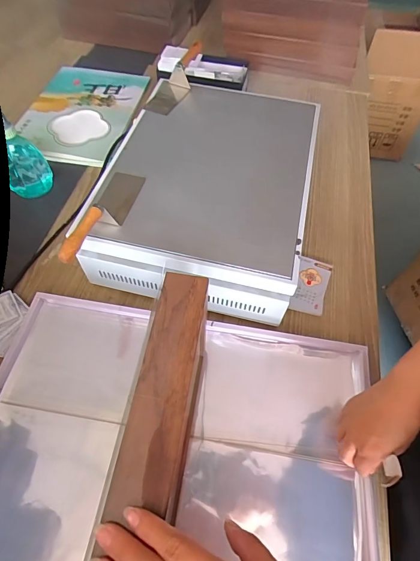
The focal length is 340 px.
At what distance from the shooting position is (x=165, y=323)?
12.60 inches

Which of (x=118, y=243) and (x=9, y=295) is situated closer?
(x=118, y=243)

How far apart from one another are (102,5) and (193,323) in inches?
39.33

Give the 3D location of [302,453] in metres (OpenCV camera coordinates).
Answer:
(0.120, 0.223, 0.444)

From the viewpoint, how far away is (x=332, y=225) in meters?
0.662

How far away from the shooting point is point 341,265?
616 millimetres

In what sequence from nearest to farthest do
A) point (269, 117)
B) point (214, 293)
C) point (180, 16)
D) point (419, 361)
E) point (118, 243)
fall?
point (419, 361)
point (118, 243)
point (214, 293)
point (269, 117)
point (180, 16)

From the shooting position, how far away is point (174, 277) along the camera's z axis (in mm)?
348

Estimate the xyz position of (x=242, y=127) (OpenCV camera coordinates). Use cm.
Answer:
(5.5, -25.7, 57.7)

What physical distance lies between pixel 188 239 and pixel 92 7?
0.844m

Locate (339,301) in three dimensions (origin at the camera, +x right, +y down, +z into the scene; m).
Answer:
(0.217, 0.035, 0.576)

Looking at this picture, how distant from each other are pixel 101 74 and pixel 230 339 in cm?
74.6

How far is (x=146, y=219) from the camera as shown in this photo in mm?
486

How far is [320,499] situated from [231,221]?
386 millimetres

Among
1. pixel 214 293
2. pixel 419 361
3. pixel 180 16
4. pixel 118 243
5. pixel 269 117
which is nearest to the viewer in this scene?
pixel 419 361

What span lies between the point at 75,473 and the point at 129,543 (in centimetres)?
24.7

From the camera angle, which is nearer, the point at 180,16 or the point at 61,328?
the point at 61,328

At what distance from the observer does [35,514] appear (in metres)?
0.408

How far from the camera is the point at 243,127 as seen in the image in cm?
57.7

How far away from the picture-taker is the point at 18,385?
47.6 cm

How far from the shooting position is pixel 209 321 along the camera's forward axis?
52.2 cm

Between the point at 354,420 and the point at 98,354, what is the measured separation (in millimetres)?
356
